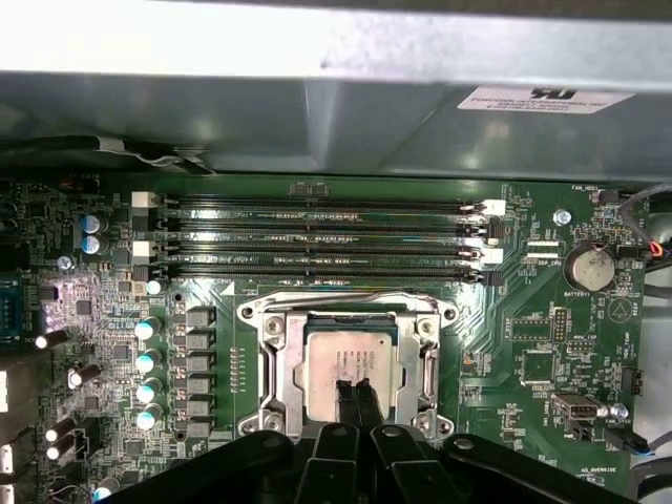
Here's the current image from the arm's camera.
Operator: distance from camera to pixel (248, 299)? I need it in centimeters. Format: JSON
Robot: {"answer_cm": 19.6}
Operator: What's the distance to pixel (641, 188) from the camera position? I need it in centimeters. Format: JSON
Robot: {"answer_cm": 19.4}
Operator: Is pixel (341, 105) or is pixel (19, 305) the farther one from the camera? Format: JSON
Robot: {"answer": "pixel (19, 305)"}
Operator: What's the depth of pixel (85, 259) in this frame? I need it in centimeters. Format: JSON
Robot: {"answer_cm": 19.2}
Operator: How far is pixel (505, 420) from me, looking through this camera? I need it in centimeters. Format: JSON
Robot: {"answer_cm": 20.6}
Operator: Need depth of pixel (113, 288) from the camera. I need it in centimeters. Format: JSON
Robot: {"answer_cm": 19.3}
